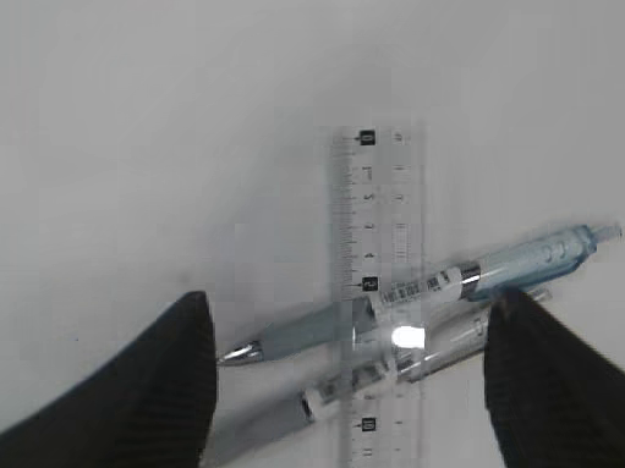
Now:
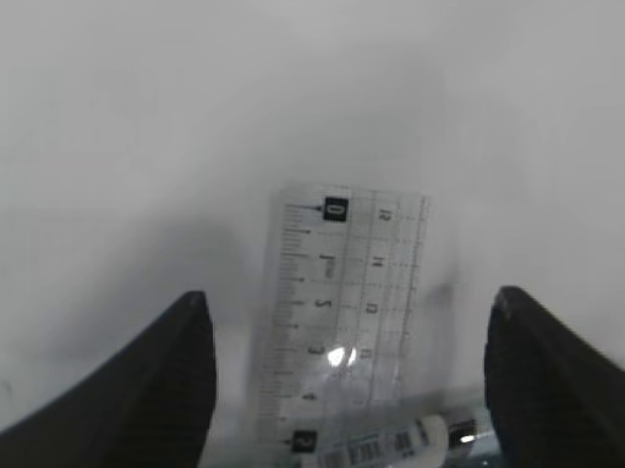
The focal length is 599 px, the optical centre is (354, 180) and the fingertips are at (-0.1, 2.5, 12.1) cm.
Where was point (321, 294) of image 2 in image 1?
[367, 191]
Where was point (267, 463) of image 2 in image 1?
[348, 299]
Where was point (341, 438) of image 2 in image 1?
[393, 282]
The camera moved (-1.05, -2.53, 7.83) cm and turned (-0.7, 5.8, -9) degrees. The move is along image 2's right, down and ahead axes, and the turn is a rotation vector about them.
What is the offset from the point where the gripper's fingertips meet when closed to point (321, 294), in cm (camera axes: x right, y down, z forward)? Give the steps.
In image 1: (367, 191)
Lens distortion: small
Corrected for the turn = (367, 191) rotated by (0.7, -5.8, 9) degrees = (305, 181)
Disparity in y = 181 - 294 = -113 px
Pixels from centre = 181 - 180 = 1 px
Depth = (focal length * move down - pixels from centre * move ahead) / disparity = (599 * (-2.53) - 1 * 7.83) / (-113) = (-1515.47 - 7.83) / (-113) = -1523.3 / (-113) = 13.5 cm
Right of the camera = (x - centre x) * depth / focal length = (321 - 354) * 13.5 / 599 = -0.7 cm
Down from the camera = (y - centre y) * depth / focal length = (294 - 180) * 13.5 / 599 = 2.6 cm
From the fingertips = (right, down, depth) - fingertips = (-0.7, 2.6, 13.5) - (-0.1, 2.5, 12.1) = (-0.6, 0.1, 1.4) cm
Is that point where the fingertips would close? maybe
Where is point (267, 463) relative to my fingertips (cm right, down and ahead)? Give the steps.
In image 1: (348, 299)
Lens distortion: small
Corrected for the turn = (348, 299) rotated by (0.7, -5.8, 9) degrees = (269, 285)
Disparity in y = 285 - 463 = -178 px
Pixels from centre = 285 - 180 = 105 px
Depth = (focal length * move down - pixels from centre * move ahead) / disparity = (599 * (-2.53) - 105 * 7.83) / (-178) = (-1515.47 - 822.15) / (-178) = -2337.62 / (-178) = 13.1 cm
Right of the camera = (x - centre x) * depth / focal length = (267 - 354) * 13.1 / 599 = -1.9 cm
Down from the camera = (y - centre y) * depth / focal length = (463 - 180) * 13.1 / 599 = 6.2 cm
From the fingertips = (right, down, depth) - fingertips = (-1.9, 6.2, 13.1) - (-0.1, 2.5, 12.1) = (-1.8, 3.7, 1.0) cm
Is that point where the fingertips would close? no
